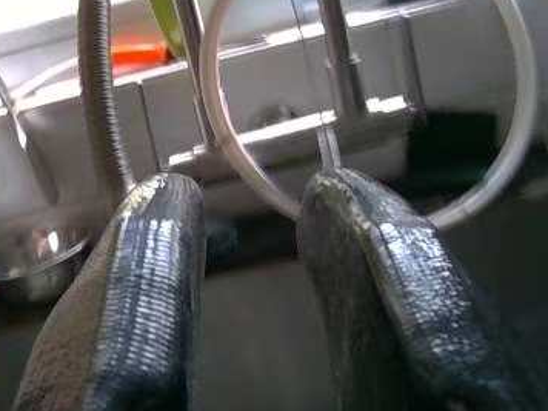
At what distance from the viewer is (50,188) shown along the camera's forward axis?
1.507 ft

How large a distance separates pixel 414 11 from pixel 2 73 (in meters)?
0.34

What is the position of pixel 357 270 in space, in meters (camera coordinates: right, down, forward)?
(0.010, 0.008, 0.075)

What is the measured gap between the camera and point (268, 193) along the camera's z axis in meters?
0.42

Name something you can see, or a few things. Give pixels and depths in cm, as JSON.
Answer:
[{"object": "coiled steel tap", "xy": [97, 17], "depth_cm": 24.7}]

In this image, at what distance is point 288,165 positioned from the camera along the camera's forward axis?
0.43 meters

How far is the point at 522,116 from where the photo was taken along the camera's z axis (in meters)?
0.46

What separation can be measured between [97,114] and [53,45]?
0.974 ft

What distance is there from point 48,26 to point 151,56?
102 mm

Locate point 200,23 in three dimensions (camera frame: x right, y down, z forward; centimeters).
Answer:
(-4.9, -12.3, 40.5)

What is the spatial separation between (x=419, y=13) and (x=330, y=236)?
413 mm

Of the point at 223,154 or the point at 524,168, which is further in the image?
the point at 524,168

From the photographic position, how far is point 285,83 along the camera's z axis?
46.8 cm

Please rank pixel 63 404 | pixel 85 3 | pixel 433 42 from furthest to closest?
pixel 433 42 > pixel 85 3 > pixel 63 404

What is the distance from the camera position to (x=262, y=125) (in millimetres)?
469

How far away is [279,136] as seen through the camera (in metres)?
0.42

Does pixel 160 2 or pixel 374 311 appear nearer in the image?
pixel 374 311

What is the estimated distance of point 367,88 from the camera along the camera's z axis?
0.46 m
